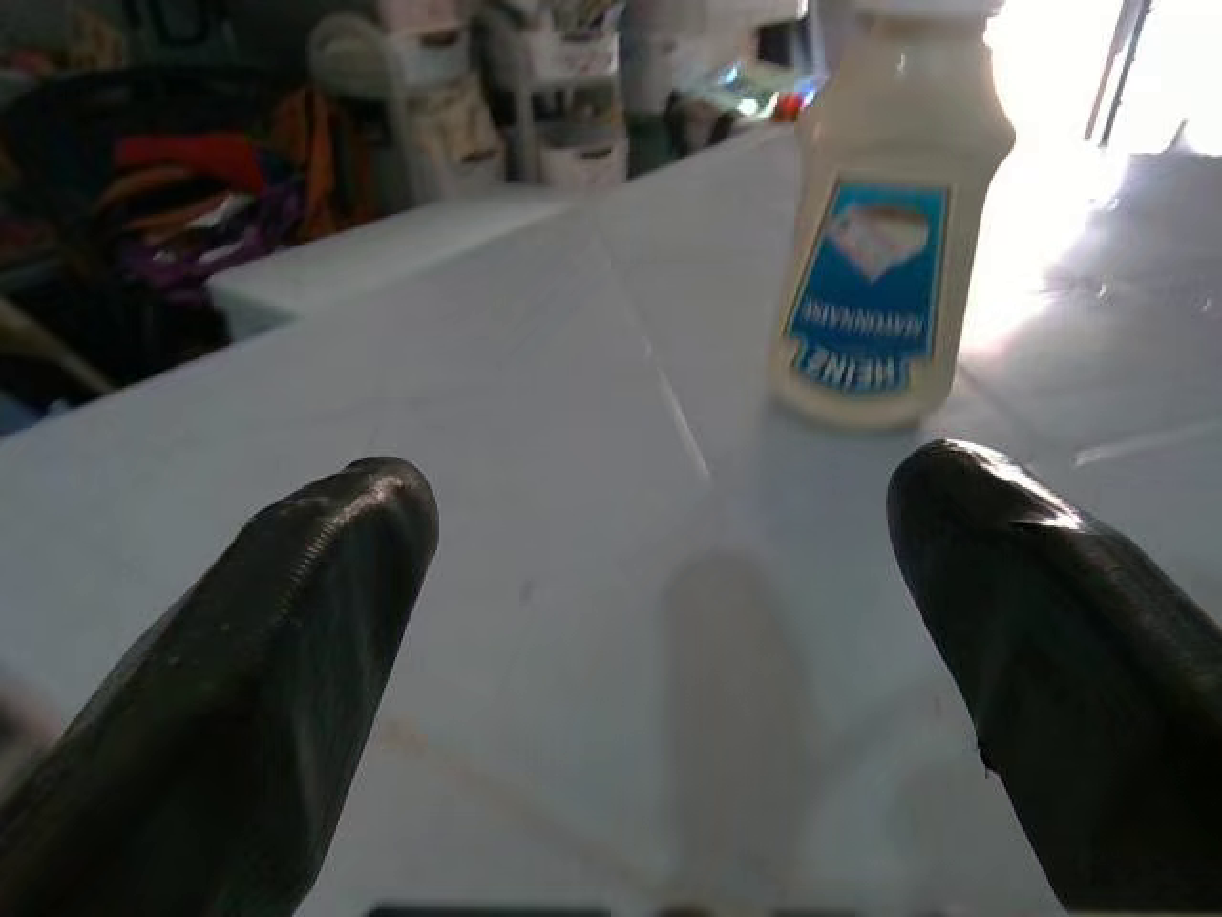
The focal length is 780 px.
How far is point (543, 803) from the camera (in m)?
0.152
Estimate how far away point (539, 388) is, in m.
0.309
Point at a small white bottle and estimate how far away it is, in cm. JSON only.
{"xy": [905, 138], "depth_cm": 19.4}
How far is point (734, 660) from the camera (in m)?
0.184
